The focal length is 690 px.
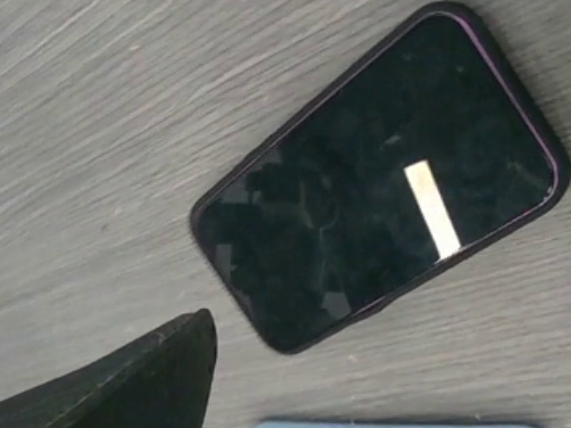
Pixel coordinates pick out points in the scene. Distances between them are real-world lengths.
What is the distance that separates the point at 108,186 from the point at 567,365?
22.0 cm

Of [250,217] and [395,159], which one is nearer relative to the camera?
[395,159]

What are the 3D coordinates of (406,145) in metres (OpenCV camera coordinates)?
(0.041, -0.023, 0.231)

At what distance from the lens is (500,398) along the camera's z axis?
0.818 feet

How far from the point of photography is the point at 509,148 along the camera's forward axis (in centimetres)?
21.0

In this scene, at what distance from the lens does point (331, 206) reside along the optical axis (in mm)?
256

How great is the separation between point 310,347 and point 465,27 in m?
0.15

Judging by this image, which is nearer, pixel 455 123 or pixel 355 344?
pixel 455 123

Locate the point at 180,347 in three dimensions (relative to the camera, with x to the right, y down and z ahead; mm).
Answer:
(-19, 26, 135)

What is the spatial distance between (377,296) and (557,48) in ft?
0.36

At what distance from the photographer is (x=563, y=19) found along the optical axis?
7.87 inches

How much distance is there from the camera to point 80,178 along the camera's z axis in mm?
348

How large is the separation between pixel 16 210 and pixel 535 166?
27.8 cm

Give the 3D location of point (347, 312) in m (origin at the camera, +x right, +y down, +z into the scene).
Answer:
(0.025, 0.038, 0.266)

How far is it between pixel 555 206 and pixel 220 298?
0.16 metres

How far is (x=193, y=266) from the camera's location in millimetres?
323

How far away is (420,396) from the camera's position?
10.65 inches

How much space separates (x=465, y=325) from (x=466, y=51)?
0.10m

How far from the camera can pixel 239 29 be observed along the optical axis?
271 millimetres

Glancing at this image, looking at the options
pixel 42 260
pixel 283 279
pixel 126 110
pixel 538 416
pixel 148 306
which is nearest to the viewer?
pixel 538 416

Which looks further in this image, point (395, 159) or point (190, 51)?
point (190, 51)

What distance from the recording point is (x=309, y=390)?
305mm

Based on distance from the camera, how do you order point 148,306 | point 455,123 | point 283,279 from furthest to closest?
point 148,306
point 283,279
point 455,123
